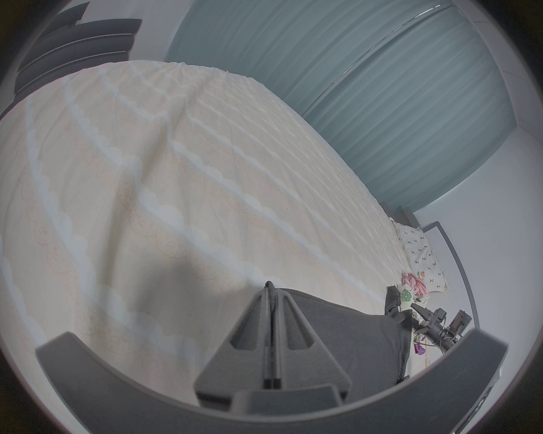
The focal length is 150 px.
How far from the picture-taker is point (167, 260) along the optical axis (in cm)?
9.2

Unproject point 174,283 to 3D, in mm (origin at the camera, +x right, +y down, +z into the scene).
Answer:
(-68, 47, 88)

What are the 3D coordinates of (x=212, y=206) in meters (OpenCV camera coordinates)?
(-0.058, -0.010, 0.140)

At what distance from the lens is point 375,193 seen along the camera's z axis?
55.33 inches

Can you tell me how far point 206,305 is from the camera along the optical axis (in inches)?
3.70

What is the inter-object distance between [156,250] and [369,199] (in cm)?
102.2

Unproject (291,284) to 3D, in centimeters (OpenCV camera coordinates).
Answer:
(2.2, 7.3, 15.1)

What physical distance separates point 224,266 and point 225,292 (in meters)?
0.022

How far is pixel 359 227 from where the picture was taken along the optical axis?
40.1 cm

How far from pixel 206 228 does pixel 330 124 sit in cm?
138.9

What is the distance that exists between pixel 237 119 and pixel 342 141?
1.233 m

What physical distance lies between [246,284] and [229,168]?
0.141 meters

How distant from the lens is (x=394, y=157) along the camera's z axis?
108.6 cm

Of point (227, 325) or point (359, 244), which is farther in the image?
point (359, 244)

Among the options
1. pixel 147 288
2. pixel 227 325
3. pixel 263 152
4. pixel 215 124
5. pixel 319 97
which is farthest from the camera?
pixel 319 97

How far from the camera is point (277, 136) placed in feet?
1.172

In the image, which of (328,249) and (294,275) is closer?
(294,275)

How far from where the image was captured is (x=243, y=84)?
50.9 cm

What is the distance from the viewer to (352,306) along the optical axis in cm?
19.9

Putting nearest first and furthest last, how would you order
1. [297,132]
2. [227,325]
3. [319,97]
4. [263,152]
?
[227,325] → [263,152] → [297,132] → [319,97]

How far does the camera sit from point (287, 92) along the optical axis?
3.270 feet

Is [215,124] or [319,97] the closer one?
[215,124]

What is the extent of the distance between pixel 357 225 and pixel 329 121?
112.0 centimetres
